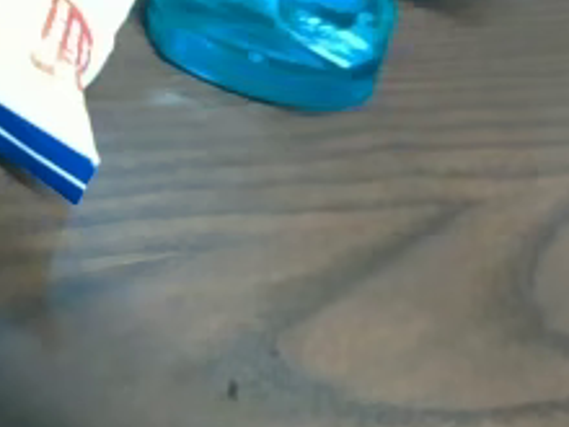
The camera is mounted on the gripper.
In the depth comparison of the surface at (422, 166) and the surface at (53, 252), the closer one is the surface at (53, 252).
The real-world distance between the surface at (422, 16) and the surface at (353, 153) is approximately 0.08 metres.
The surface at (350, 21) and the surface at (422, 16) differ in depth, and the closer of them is the surface at (350, 21).
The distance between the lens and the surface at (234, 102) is 0.28 metres.
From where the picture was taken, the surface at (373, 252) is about 0.27 metres away.
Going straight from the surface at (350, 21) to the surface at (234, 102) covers 0.05 metres.
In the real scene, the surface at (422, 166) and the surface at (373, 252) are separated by 0.04 metres, point to point.
